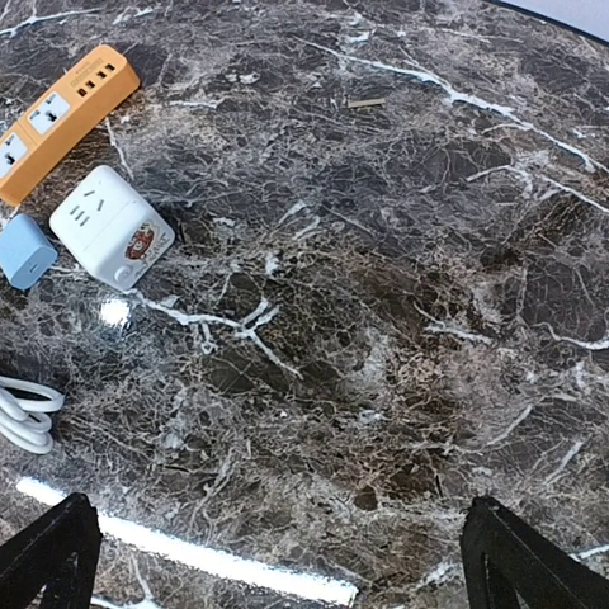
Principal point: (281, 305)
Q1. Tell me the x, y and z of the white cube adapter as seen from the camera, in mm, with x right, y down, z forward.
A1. (-108, -51, 250)

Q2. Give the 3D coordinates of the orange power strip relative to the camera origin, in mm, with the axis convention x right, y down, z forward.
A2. (-147, -186, 306)

